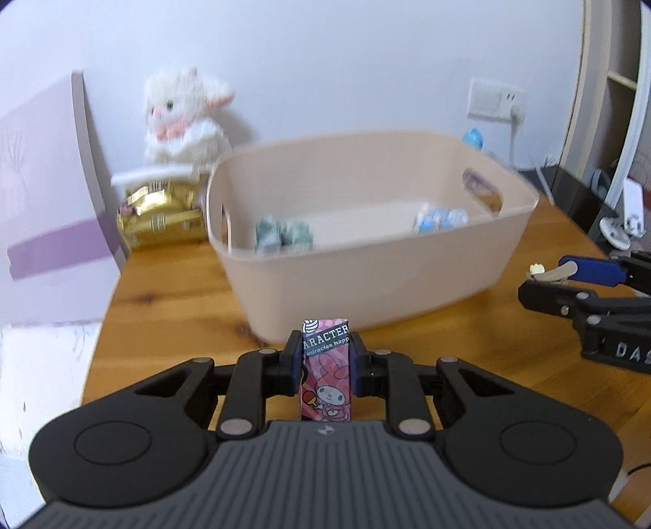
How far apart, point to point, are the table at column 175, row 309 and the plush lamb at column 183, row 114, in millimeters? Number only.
296
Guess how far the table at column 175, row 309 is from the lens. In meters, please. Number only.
0.306
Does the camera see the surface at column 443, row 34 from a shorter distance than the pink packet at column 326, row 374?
no
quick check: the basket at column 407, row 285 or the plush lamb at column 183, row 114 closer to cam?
basket
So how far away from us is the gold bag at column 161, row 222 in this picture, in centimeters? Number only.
36.4
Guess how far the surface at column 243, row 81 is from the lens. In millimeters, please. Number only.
467
